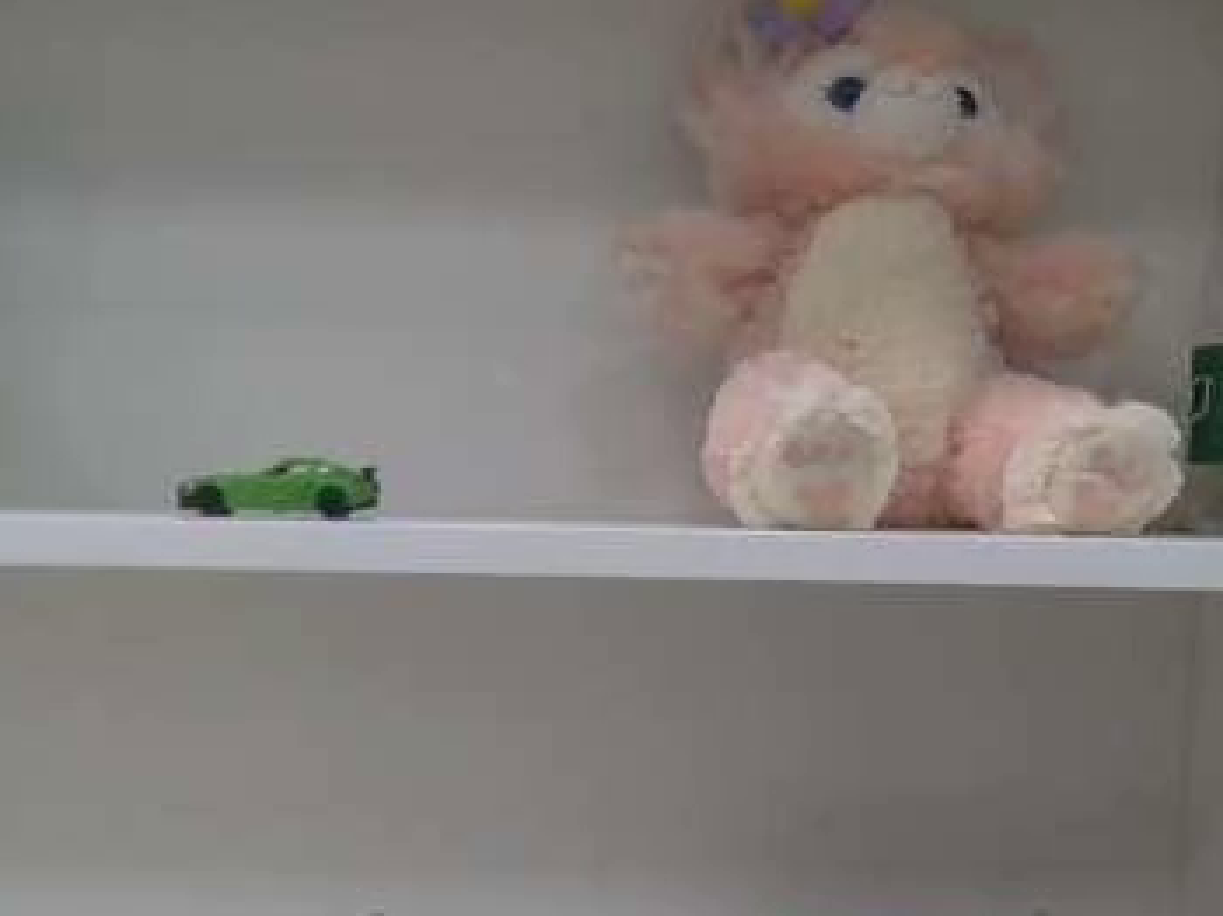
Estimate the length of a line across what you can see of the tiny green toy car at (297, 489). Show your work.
Physical size ≈ 8.2 cm
Opposite edges: (176, 489), (379, 489)
Size in the image = 379 - 176 = 203 px
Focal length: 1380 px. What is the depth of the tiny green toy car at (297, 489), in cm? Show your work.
Depth = focal length × physical size / size in the image = 1380 × 8.2 / 203 = 55.7 cm
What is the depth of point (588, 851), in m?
0.765
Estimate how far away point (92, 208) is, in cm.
72.5
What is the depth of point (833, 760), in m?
0.764
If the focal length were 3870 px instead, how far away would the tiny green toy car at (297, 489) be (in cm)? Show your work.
Depth = focal length × physical size / size in the image = 3870 × 8.2 / 203 = 156.3 cm
